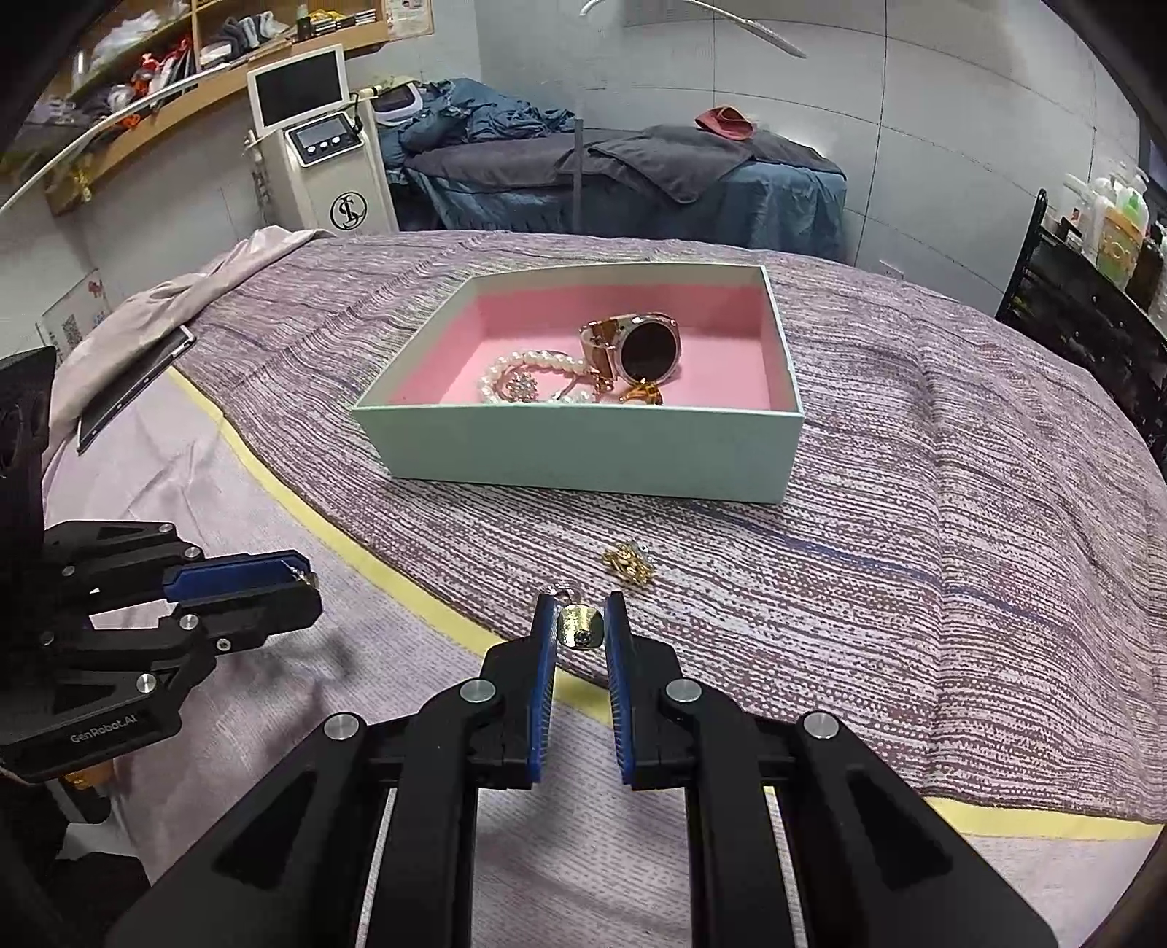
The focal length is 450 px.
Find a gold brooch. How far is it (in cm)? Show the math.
Location: (626, 561)
Opposite edges: (613, 547), (649, 583)
Size in the image = sqrt((649 - 613)^2 + (583 - 547)^2) = 51 px
True size ≈ 2.1 cm
Distance from the camera = focal length * true size / size in the image = 450 * 2.1 / 51 = 18.5 cm
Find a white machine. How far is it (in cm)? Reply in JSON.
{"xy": [322, 172], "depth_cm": 95.7}
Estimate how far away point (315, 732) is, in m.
0.062
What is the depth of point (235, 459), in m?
0.248
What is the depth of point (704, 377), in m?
0.245
